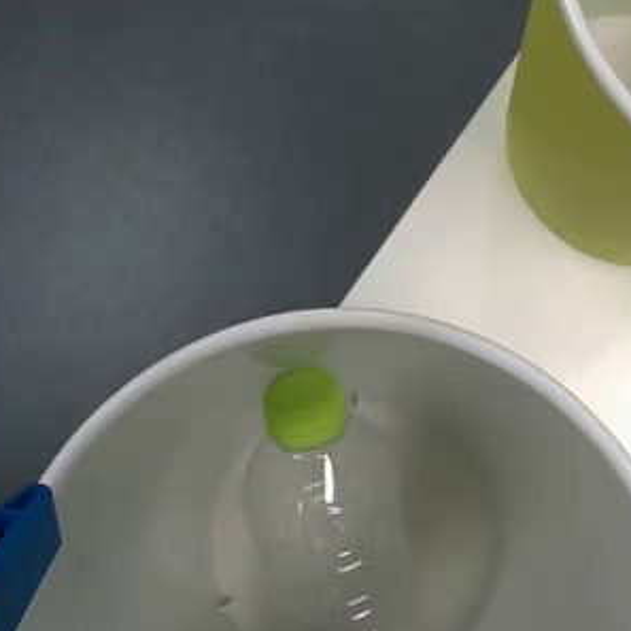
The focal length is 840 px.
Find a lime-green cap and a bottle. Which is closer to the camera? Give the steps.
Lime-green cap: pixel (294, 408), depth ~ 30.9 cm
Bottle: pixel (323, 508), depth ~ 45.8 cm
Depths: 30.9 < 45.8
Closer to the camera: lime-green cap
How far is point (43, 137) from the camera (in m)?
1.235
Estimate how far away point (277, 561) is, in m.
0.457
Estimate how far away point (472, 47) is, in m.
1.245
